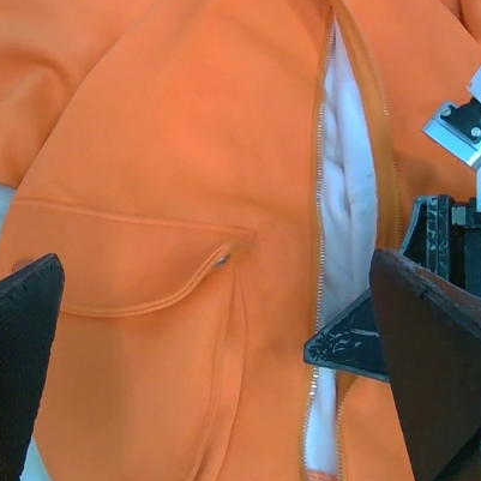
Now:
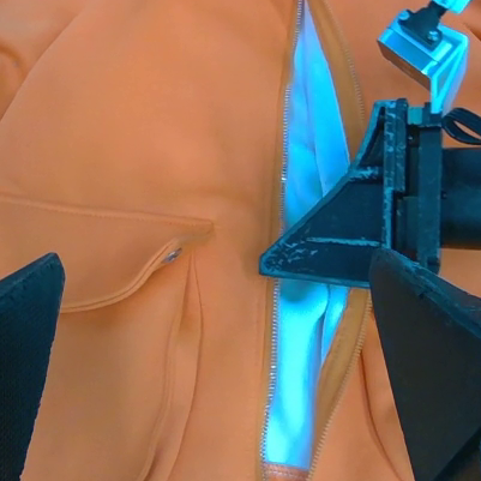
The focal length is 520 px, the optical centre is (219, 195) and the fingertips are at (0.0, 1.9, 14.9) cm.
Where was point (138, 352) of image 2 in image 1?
[188, 354]
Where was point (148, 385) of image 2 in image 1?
[196, 389]
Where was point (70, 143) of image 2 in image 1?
[115, 156]
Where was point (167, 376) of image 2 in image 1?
[214, 379]
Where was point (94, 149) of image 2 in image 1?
[139, 162]
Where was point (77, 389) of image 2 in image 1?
[128, 388]
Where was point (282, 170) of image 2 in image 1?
[317, 188]
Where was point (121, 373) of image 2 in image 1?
[171, 375]
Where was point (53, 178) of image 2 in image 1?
[101, 188]
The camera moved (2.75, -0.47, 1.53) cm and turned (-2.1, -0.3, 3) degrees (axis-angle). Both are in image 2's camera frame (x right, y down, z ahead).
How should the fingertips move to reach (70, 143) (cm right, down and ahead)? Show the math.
Match in image 1: (115, 156)
Lens distortion: small
Without the rotation = (115, 156) rotated by (2.1, 0.3, -3) degrees = (115, 142)
Parallax in x = 115 - 70 = 45 px
Pixels from centre = 115 - 219 = -104 px
Depth = (focal length · move right - pixels from centre · move ahead) / parallax = (520 · 2.75 - (-104) · 1.53) / 45 = (1430 - (-159.12)) / 45 = 1589.12 / 45 = 35.3 cm
Right of the camera = (x - centre x) · depth / focal length = (70 - 219) · 35.3 / 520 = -10.1 cm
Down from the camera = (y - centre y) · depth / focal length = (143 - 195) · 35.3 / 520 = -3.5 cm
Offset = (right, down, depth) - fingertips = (-10.1, -3.5, 35.3) - (0.0, 1.9, 14.9) = (-10.1, -5.4, 20.4) cm
Would the fingertips close on that exact spot? no
